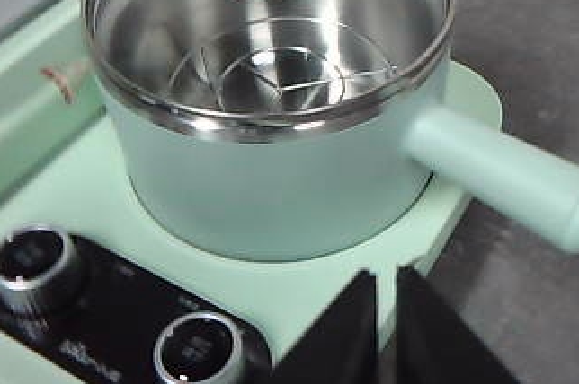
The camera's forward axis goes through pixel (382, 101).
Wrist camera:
Report the 3D vector pointing from the gripper's fingertips to the lid. Axes: x right, y down, z forward. Units: millimeters.
=> (-55, -69, 245)
